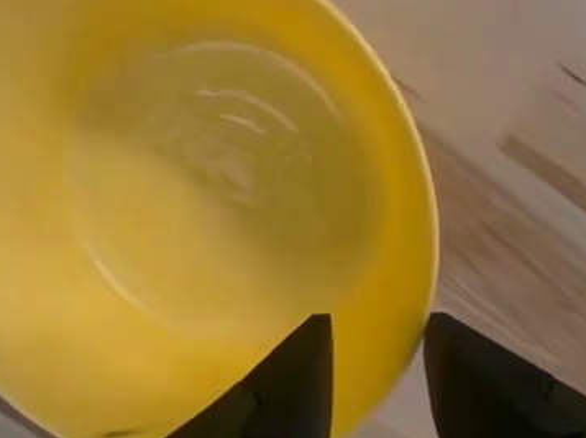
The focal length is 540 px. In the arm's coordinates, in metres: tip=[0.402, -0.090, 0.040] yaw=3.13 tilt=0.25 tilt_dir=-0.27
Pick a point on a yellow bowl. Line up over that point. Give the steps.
Yellow bowl: at (163, 194)
Spot straight below the gripper: (416, 260)
Error right in the picture ≈ -0.069 m
Error up in the picture ≈ 0.018 m
Picture right, in the arm's axes = (cos(yaw), sin(yaw)) = (cos(3.13), sin(3.13)) = (-1.000, 0.012)
Picture up, in the arm's axes = (-sin(yaw), cos(yaw)) = (-0.012, -1.000)
Move = error right × picture right + error up × picture up = -0.069 × (-1.000, 0.012) + 0.018 × (-0.012, -1.000) = (0.069, -0.019) m
New position = tip + move = (0.402, -0.090) + (0.069, -0.019) = (0.471, -0.109) m
Distance to move = √(0.069² + (-0.019)²) = 0.072 m
Already lined up (within 0.02 m)? 0.072 ≥ 0.02, so no
